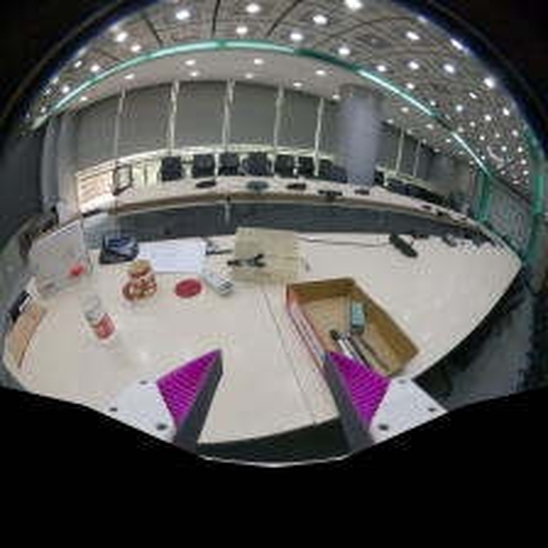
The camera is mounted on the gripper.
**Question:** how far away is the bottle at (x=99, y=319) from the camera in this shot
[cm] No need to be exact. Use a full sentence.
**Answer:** From where the picture was taken, the bottle at (x=99, y=319) is about 36 cm away.

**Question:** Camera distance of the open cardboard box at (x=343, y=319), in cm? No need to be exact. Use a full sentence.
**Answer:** Seen from the camera, the open cardboard box at (x=343, y=319) lies at a depth of 58 cm.

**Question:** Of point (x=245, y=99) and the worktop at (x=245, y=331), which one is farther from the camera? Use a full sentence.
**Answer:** In terms of distance to the camera, between the worktop at (x=245, y=331) and point (x=245, y=99) the larger belongs to point (x=245, y=99).

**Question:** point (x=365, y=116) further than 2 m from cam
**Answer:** yes

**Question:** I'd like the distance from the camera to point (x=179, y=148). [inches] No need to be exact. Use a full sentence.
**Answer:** Point (x=179, y=148) sits 160 in from the camera.

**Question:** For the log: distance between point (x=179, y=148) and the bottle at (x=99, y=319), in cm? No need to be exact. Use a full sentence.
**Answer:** The estimated distance from the bottle at (x=99, y=319) to point (x=179, y=148) is 515 cm.

